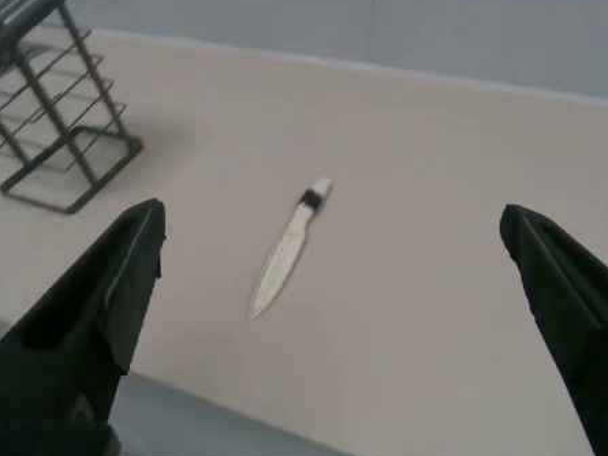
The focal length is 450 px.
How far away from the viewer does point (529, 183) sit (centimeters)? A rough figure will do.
54 centimetres.
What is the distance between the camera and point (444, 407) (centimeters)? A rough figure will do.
36 centimetres.
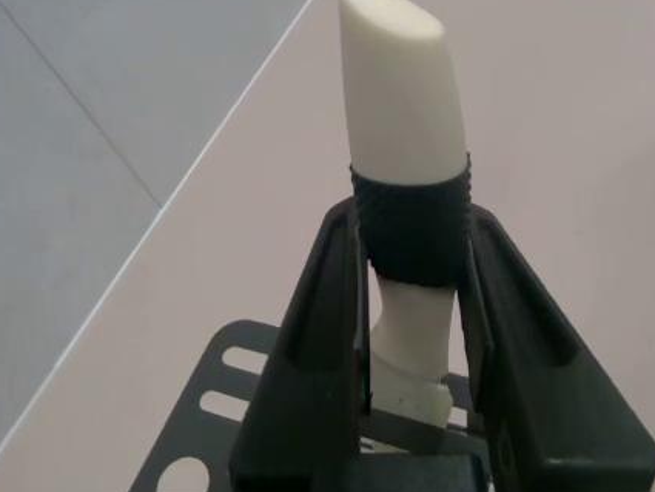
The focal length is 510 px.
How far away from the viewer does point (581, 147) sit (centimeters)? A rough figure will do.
48 centimetres.
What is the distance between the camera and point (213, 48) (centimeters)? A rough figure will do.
68 centimetres.
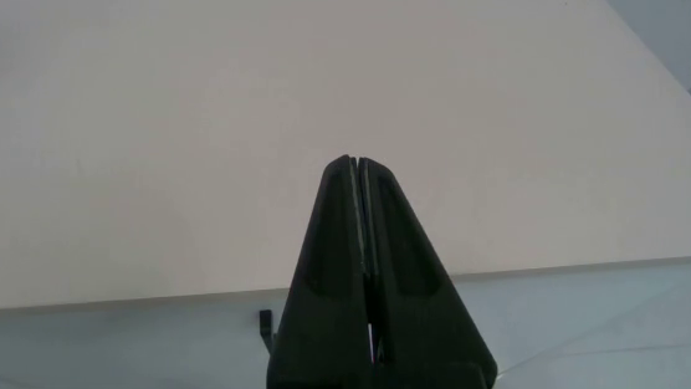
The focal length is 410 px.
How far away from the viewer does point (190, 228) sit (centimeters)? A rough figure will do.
32 centimetres.
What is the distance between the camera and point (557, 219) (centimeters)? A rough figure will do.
34 centimetres.
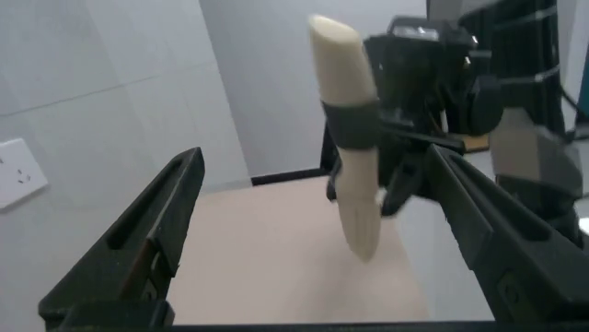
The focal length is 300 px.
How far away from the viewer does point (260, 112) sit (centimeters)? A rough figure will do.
181 centimetres.
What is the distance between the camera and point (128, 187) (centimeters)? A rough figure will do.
73 centimetres.
